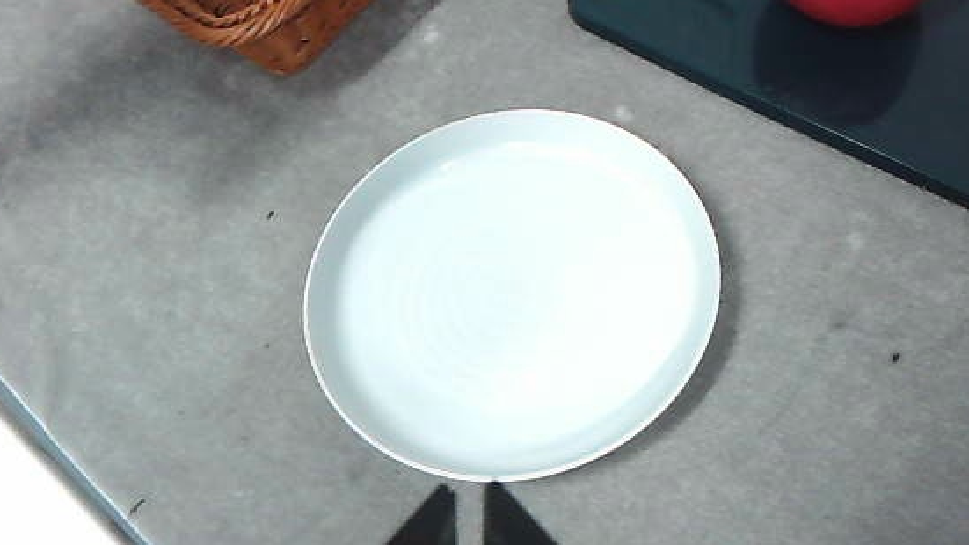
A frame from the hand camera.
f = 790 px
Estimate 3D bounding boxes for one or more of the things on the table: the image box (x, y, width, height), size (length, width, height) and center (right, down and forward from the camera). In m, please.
- white plate: [304, 111, 415, 369]; [0.180, 0.179, 0.015]; [0.010, 0.006, 0.363] m

